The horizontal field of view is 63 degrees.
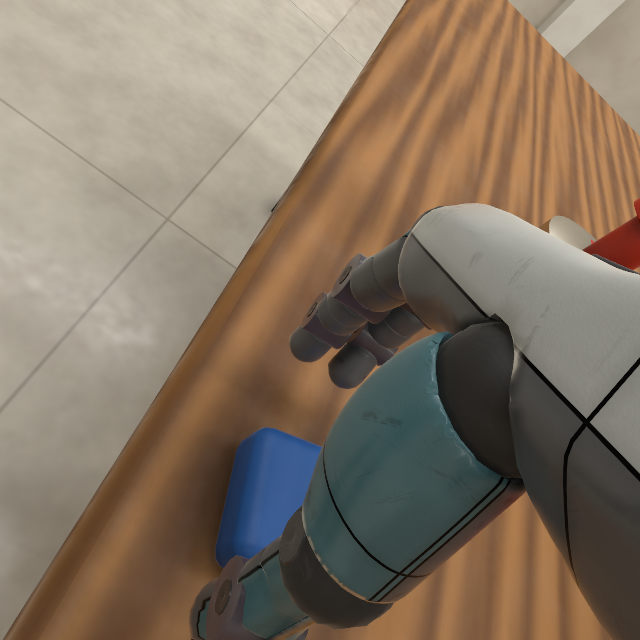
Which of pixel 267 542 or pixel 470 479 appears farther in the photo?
pixel 267 542

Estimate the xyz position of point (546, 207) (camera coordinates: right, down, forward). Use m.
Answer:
(0.287, -0.142, 0.658)

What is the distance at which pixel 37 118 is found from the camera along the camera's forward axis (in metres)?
1.274

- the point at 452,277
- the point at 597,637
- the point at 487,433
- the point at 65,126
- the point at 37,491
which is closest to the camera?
the point at 487,433

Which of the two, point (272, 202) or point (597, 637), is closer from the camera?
point (597, 637)

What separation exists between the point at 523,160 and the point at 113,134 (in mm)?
1114

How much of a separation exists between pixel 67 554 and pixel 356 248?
0.266 meters

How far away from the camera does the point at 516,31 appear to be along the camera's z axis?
1.049 meters

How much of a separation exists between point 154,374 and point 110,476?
0.936m

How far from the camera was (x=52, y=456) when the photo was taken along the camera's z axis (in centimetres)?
93.6

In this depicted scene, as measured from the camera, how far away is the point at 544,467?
7.9cm

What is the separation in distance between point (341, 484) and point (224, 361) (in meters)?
0.175

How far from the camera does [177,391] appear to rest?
0.254 metres

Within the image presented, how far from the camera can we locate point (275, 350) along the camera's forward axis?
296 mm

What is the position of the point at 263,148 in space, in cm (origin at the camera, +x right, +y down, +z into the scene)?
(-18.9, -57.3, 173.5)

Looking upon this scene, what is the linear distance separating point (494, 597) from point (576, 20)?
4.949 m

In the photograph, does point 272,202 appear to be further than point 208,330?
Yes

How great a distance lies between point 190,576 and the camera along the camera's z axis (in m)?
0.213

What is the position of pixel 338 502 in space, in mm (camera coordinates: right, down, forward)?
(4, 38, 107)

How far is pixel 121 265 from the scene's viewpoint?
120.8 cm

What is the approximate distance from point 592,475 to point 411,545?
0.142 ft

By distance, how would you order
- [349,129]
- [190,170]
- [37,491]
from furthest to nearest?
[190,170]
[37,491]
[349,129]

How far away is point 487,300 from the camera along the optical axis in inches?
4.06
